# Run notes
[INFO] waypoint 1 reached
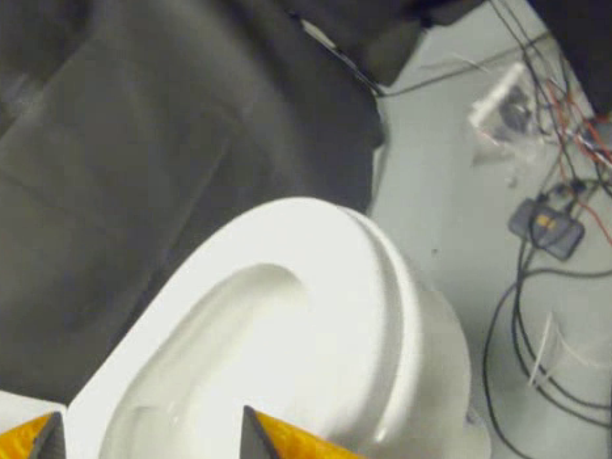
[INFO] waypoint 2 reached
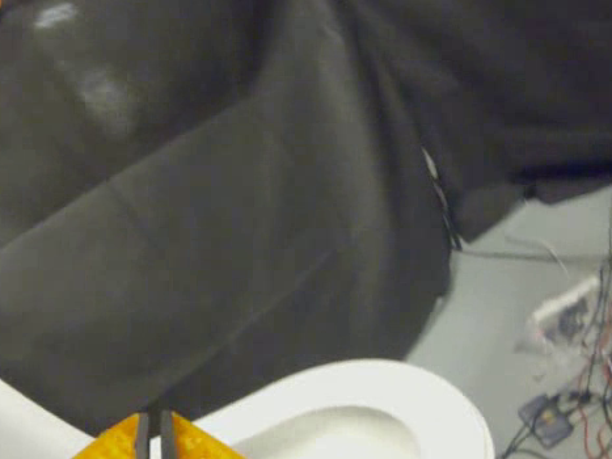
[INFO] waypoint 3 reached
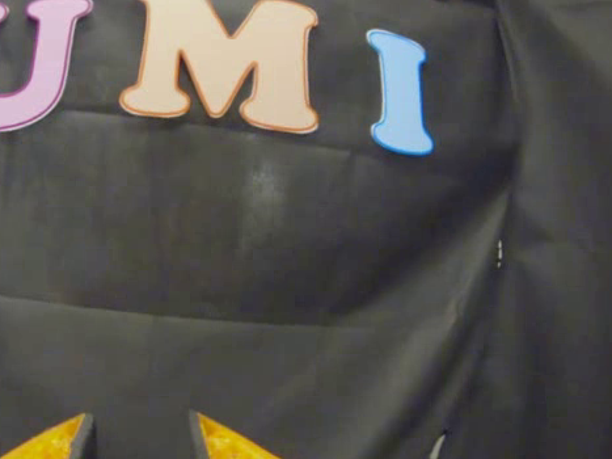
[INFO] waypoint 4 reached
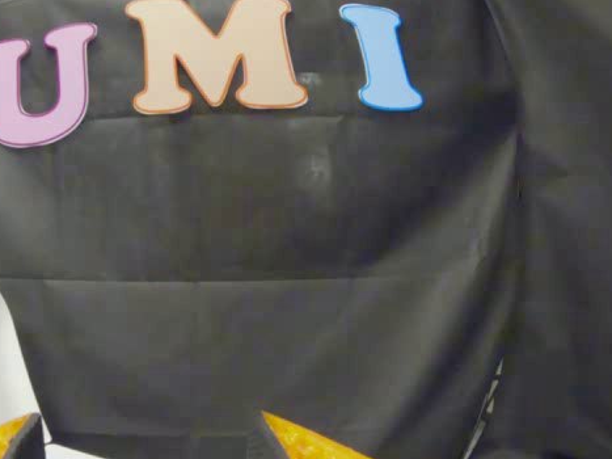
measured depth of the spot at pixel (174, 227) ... 81.1 centimetres.
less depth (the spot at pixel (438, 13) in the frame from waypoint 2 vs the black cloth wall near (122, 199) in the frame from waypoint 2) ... The black cloth wall near (122, 199) in the frame from waypoint 2.
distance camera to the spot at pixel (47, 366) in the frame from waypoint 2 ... 55.4 centimetres.
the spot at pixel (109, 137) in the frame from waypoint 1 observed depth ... 68.4 centimetres.
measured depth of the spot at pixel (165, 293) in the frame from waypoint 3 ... 68.3 centimetres.
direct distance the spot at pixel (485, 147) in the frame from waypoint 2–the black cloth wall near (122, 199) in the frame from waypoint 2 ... 93.0 centimetres.
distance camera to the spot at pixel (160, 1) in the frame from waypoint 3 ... 65.4 centimetres.
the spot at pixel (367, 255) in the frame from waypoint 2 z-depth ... 97.6 centimetres.
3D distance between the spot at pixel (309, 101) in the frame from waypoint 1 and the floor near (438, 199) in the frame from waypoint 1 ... 43.0 centimetres.
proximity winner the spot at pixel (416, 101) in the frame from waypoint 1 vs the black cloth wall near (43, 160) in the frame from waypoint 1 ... The black cloth wall near (43, 160) in the frame from waypoint 1.
